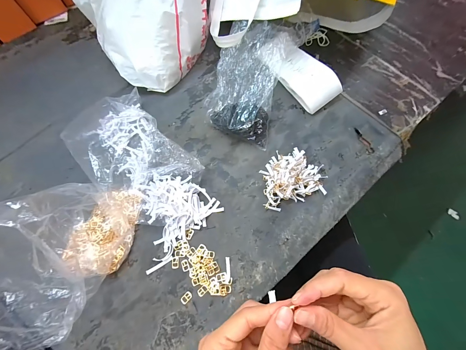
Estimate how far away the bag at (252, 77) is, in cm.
45.8
